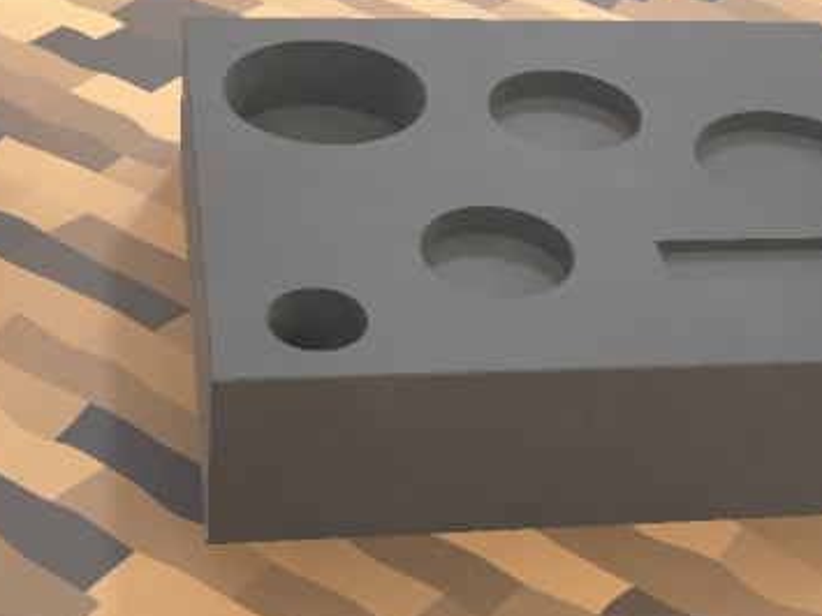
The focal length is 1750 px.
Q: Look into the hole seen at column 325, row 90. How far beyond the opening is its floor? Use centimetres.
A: 2.1
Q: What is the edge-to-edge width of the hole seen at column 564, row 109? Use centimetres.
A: 4.2
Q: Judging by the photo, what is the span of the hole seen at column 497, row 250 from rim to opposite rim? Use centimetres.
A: 3.7
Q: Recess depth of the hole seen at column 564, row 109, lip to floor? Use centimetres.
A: 0.8
